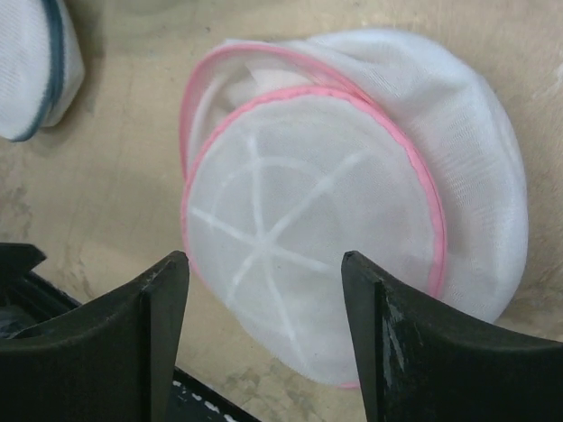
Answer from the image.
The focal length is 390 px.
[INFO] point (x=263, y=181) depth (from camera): 20 centimeters
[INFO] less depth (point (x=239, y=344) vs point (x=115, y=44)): point (x=239, y=344)
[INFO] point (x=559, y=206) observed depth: 17 centimeters
